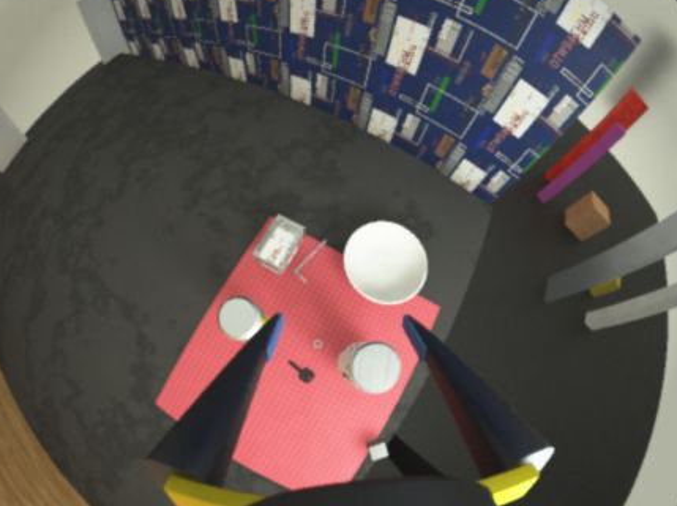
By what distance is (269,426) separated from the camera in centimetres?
35.8

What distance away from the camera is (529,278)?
1483mm

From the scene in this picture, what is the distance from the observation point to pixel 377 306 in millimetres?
449

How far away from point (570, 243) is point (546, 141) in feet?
6.521

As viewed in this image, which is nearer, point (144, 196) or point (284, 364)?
point (284, 364)

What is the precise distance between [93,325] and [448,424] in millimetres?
1517

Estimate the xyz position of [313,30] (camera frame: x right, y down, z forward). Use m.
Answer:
(-0.051, -0.500, 0.456)

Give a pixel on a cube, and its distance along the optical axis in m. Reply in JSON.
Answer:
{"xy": [376, 450], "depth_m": 0.339}

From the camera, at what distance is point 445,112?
1.603 feet

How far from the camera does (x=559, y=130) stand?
0.352m

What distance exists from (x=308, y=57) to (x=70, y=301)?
794 mm

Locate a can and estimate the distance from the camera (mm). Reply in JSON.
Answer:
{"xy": [370, 366], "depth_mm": 298}

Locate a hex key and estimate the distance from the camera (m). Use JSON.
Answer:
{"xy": [306, 260], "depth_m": 0.459}

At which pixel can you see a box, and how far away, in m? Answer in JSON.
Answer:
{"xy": [280, 245], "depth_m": 0.422}

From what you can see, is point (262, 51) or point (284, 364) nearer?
point (284, 364)

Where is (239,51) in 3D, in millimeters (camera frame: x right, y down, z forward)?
(-284, -593, 592)

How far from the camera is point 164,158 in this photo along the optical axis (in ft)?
1.670

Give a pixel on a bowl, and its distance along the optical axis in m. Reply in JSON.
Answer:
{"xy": [385, 262], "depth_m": 0.474}

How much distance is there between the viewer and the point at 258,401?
370 mm

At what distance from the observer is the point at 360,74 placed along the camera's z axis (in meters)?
0.516

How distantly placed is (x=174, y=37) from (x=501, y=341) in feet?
6.972

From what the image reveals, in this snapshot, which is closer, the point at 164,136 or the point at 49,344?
the point at 49,344
